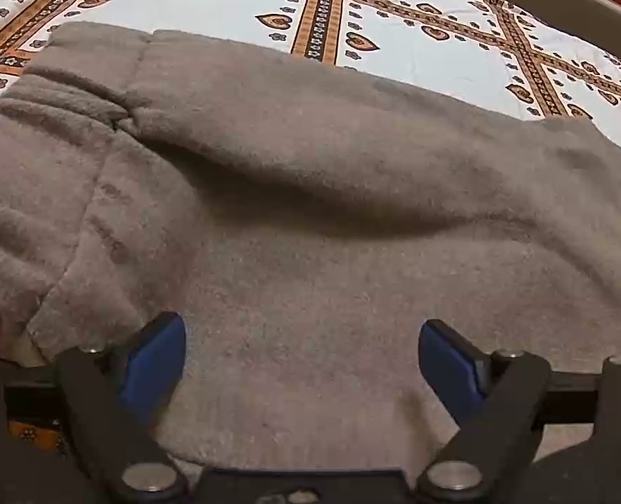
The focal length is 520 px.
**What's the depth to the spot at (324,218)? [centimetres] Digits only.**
19.7

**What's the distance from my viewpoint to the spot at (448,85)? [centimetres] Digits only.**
34.7

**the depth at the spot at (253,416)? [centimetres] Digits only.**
15.1

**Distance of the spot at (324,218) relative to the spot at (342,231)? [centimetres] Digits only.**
0.9

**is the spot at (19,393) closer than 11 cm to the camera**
yes

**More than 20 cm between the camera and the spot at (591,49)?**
yes

